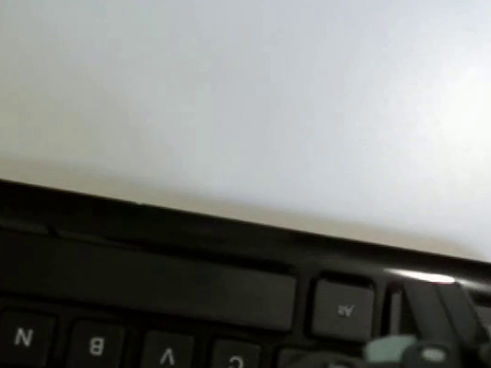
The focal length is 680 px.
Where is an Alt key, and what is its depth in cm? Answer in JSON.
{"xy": [343, 309], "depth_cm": 20.3}
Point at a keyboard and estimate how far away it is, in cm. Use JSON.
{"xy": [64, 340], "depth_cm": 18.6}
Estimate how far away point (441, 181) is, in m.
0.236
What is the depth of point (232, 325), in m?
0.195
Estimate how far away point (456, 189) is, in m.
0.236
